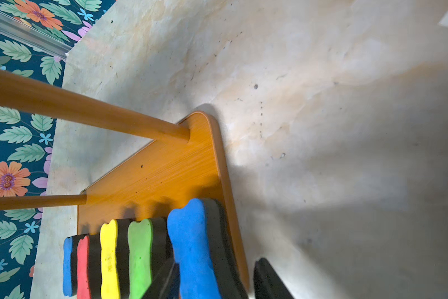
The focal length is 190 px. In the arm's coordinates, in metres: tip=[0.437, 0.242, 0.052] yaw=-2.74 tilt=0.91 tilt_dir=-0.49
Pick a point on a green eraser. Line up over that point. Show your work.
Green eraser: pixel (140, 259)
Going straight down, the gripper lands at: (245, 254)
Error right in the image ≈ -0.081 m
Error up in the image ≈ -0.011 m
Image right, in the arm's axes = (cos(yaw), sin(yaw)) = (cos(-2.74), sin(-2.74)) = (-0.920, -0.391)
Image up, in the arm's axes = (-sin(yaw), cos(yaw)) = (0.391, -0.920)
Move = error right * image right + error up * image up = -0.081 * (-0.920, -0.391) + (-0.011) * (0.391, -0.920) = (0.070, 0.042) m
Goal = tip + move = (0.437, 0.242) + (0.070, 0.042) = (0.507, 0.284) m
Length of the move = sqrt(0.070^2 + 0.042^2) = 0.082 m
Lined up before the move (within 0.02 m)? 0.082 >= 0.02, so no
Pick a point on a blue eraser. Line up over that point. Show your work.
Blue eraser: pixel (198, 259)
Going straight down, the gripper lands at: (245, 254)
Error right in the image ≈ -0.015 m
Error up in the image ≈ 0.001 m
Image right, in the arm's axes = (cos(yaw), sin(yaw)) = (cos(-2.74), sin(-2.74)) = (-0.920, -0.391)
Image up, in the arm's axes = (-sin(yaw), cos(yaw)) = (0.391, -0.920)
Move = error right * image right + error up * image up = -0.015 * (-0.920, -0.391) + 0.001 * (0.391, -0.920) = (0.014, 0.005) m
Goal = tip + move = (0.437, 0.242) + (0.014, 0.005) = (0.451, 0.247) m
Length of the move = sqrt(0.014^2 + 0.005^2) = 0.015 m
Lined up before the move (within 0.02 m)? 0.015 < 0.02, so yes
